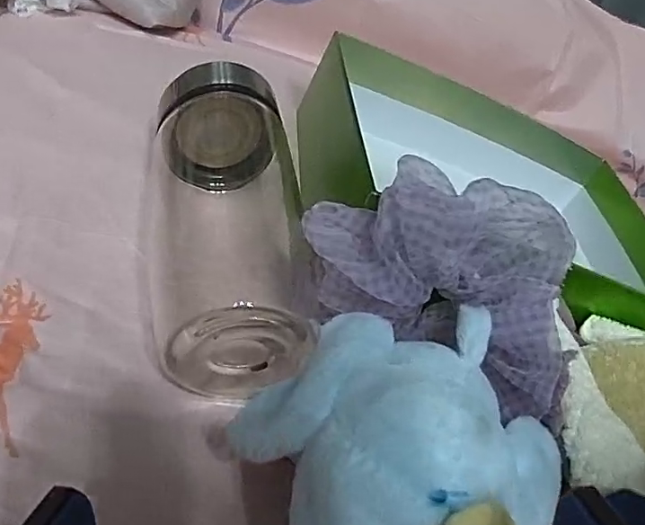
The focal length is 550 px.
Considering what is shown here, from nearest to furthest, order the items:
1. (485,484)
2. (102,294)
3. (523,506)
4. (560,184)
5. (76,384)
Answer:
(485,484)
(523,506)
(76,384)
(102,294)
(560,184)

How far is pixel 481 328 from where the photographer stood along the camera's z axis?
18.7 cm

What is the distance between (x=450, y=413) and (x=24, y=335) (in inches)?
6.03

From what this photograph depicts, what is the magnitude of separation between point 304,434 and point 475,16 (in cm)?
54.8

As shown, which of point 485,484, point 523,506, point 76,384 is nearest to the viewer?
point 485,484

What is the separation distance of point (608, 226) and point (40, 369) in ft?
1.413

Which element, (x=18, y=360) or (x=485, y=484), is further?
(x=18, y=360)

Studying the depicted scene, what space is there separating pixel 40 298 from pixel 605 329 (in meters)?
0.277

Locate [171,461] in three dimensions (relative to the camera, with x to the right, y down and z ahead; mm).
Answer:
(-53, 68, 177)

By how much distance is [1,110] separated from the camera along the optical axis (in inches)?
10.48

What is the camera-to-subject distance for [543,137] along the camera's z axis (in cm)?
43.0

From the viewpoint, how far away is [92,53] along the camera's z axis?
34.7 cm

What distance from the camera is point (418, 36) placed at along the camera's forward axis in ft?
1.797

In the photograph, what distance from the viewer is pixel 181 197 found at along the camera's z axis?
0.279 meters

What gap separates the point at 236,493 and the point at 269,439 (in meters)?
0.047

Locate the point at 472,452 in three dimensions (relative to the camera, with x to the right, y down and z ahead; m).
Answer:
(0.039, 0.048, 0.131)

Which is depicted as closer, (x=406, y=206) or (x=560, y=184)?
(x=406, y=206)

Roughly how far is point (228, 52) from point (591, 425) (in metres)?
0.387

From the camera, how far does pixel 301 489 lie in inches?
5.41

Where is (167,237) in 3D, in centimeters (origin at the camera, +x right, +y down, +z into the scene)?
(-7.4, -1.3, 25.7)

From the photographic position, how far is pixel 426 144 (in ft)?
1.414

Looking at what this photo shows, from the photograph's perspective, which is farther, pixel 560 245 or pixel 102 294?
pixel 102 294

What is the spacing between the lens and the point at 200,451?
0.607 ft
